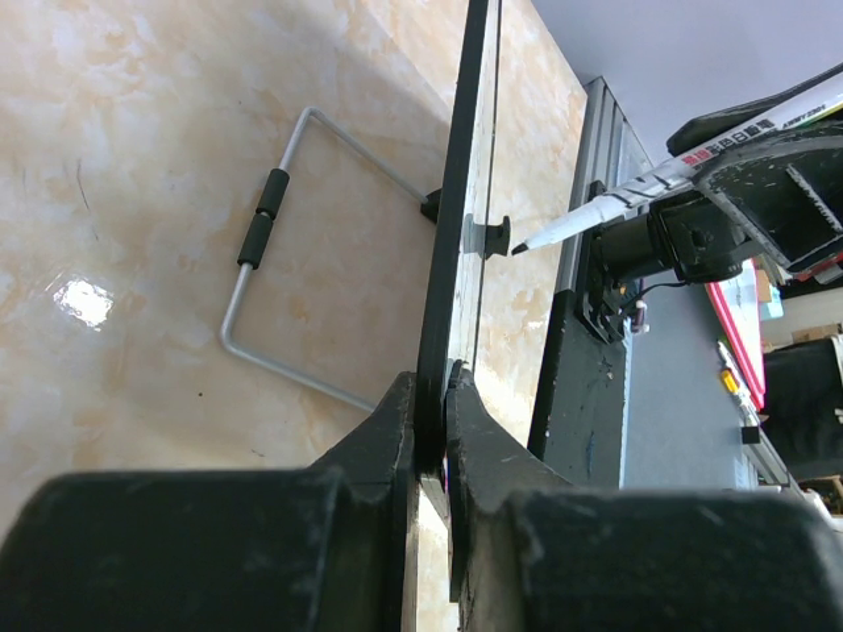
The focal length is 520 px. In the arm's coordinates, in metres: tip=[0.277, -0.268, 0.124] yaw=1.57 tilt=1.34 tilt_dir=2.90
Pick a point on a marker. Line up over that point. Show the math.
Marker: at (821, 99)
Going straight down, the gripper lands at: (251, 427)
Error right in the image ≈ 0.084 m
Error up in the image ≈ 0.093 m
Image right, in the arm's axes = (cos(yaw), sin(yaw)) = (cos(1.57), sin(1.57)) = (0.001, 1.000)
Image up, in the arm's axes = (-sin(yaw), cos(yaw)) = (-1.000, 0.001)
Move = error right · image right + error up · image up = 0.084 · (0.001, 1.000) + 0.093 · (-1.000, 0.001) = (-0.093, 0.084) m
Goal = tip + move = (0.277, -0.268) + (-0.093, 0.084) = (0.184, -0.184) m
Length of the move = √((-0.093)² + 0.084²) = 0.125 m
Lined up before moving (within 0.02 m)? 0.125 ≥ 0.02, so no
